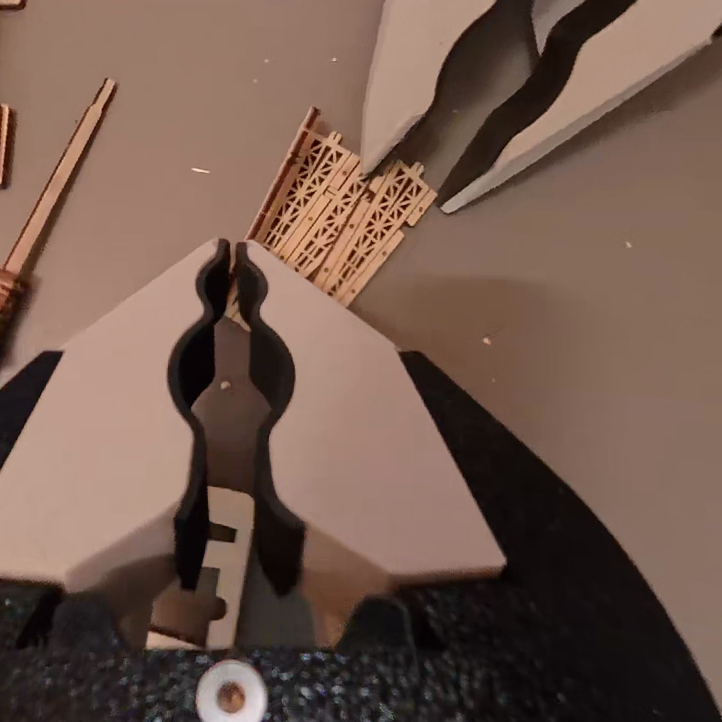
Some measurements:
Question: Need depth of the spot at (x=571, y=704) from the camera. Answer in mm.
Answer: Depth: 62 millimeters.

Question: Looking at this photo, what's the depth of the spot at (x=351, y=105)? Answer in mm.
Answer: It's 166 millimeters away.

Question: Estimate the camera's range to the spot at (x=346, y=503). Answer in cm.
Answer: Roughly 7.5 centimeters from the viewpoint.

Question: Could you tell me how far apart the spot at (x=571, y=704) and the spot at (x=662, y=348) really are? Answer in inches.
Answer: Straight line: 5.3 inches.

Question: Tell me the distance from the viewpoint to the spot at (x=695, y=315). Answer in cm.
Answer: I'd estimate 18.1 centimeters.

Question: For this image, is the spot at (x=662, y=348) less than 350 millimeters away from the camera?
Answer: Yes

